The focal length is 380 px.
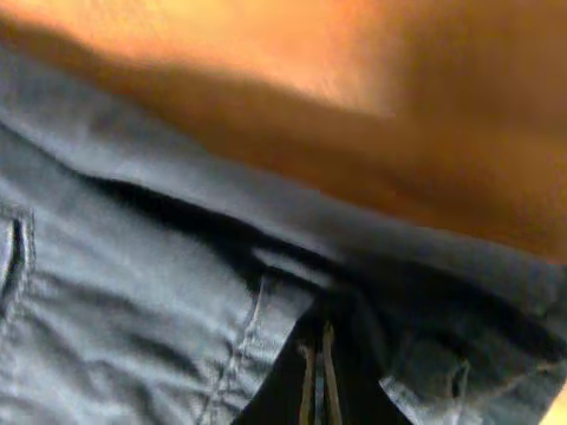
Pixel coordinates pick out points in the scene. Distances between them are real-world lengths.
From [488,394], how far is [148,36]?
0.384 ft

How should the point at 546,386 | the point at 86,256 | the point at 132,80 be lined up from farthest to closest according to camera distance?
the point at 86,256 > the point at 132,80 > the point at 546,386

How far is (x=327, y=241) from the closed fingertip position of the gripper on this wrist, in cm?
2.8

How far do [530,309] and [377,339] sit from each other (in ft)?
0.113

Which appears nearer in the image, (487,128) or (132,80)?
(487,128)

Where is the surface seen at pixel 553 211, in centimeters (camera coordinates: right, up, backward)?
(5.5, 0.0, -7.3)

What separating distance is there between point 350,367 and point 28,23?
121 mm

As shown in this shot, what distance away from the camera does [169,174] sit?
0.333ft

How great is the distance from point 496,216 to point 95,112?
0.103 metres

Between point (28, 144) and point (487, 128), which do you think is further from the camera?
point (28, 144)

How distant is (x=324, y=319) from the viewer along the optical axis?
0.094 metres

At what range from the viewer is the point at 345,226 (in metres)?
0.088

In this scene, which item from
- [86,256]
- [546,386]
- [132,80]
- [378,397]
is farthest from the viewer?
[86,256]

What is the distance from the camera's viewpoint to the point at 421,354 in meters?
0.087

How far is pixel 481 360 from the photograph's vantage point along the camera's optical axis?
0.083 m

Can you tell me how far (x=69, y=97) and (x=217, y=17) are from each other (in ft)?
0.165

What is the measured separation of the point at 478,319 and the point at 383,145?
45mm

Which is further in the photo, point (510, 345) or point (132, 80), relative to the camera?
point (132, 80)

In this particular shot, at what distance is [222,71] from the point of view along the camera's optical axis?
9.0cm

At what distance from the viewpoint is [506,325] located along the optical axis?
8.0 centimetres

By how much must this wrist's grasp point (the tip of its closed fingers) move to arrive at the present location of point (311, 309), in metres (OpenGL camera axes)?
(-0.001, 0.010, 0.000)

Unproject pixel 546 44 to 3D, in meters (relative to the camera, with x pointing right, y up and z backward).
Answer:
(0.048, 0.031, -0.065)

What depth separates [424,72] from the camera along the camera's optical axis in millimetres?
74

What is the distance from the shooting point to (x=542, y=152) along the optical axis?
0.230 feet

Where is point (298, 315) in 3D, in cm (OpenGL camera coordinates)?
(0.4, -2.6, -9.6)

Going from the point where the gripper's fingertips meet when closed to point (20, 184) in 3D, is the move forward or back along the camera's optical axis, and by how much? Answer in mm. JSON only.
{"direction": "forward", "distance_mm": 28}

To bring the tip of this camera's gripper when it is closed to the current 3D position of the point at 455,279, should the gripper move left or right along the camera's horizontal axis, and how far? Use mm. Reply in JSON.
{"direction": "right", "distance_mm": 30}
